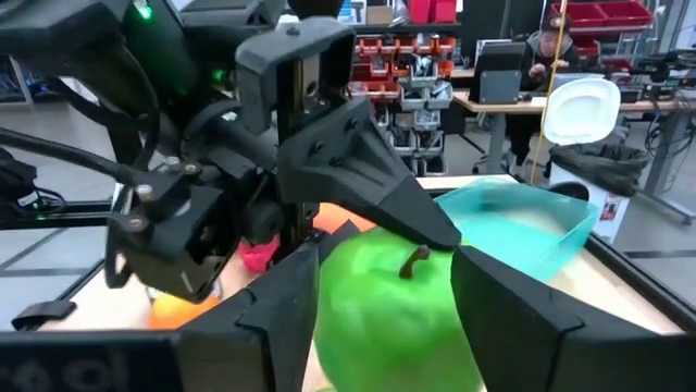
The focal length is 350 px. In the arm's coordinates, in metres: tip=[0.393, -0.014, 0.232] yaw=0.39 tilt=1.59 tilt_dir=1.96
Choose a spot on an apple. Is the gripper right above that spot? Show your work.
Apple: at (393, 310)
Where the gripper would land: (383, 346)
Offset right in the image ~ 0.005 m
Offset up in the image ~ 0.006 m
Image right, in the arm's axes = (cos(yaw), sin(yaw)) = (cos(0.39), sin(0.39)) = (0.925, 0.380)
Image up, in the arm's axes = (-sin(yaw), cos(yaw)) = (-0.380, 0.925)
Move = offset right * image right + offset up * image up = 0.005 * (0.925, 0.380) + 0.006 * (-0.380, 0.925) = (0.002, 0.007) m
Target = tip + move = (0.393, -0.014) + (0.002, 0.007) = (0.395, -0.007) m
Length of the move = sqrt(0.002**2 + 0.007**2) = 0.007 m
Lined up (within 0.02 m)? 0.007 < 0.02, so yes
